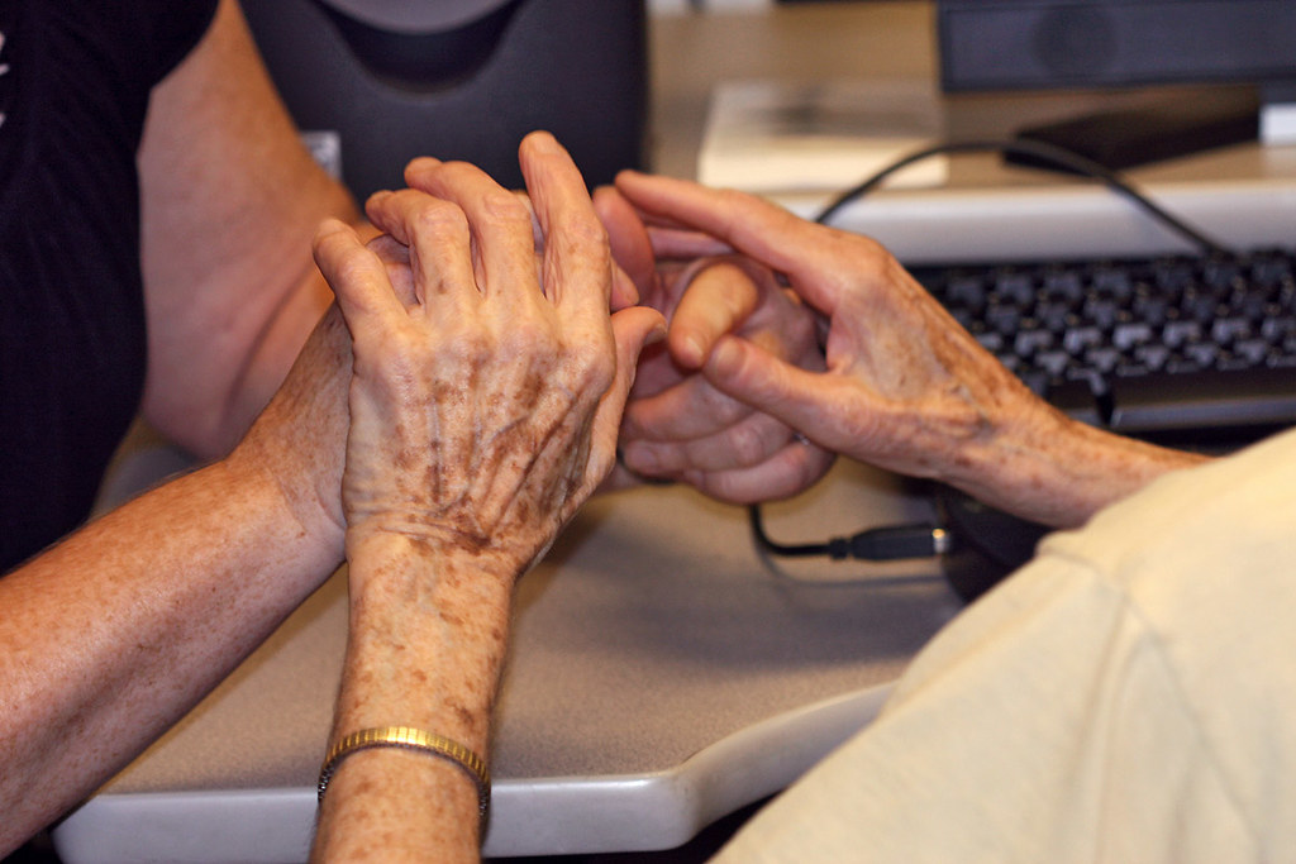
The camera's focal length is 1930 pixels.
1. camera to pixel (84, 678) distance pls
approx. 79.8 centimetres
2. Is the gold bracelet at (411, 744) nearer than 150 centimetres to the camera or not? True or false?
true
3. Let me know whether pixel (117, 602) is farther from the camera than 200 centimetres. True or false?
false
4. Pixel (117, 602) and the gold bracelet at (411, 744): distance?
approx. 16.3 centimetres
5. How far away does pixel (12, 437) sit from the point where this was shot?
approx. 93.9 centimetres
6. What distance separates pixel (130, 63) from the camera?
approx. 102.6 centimetres
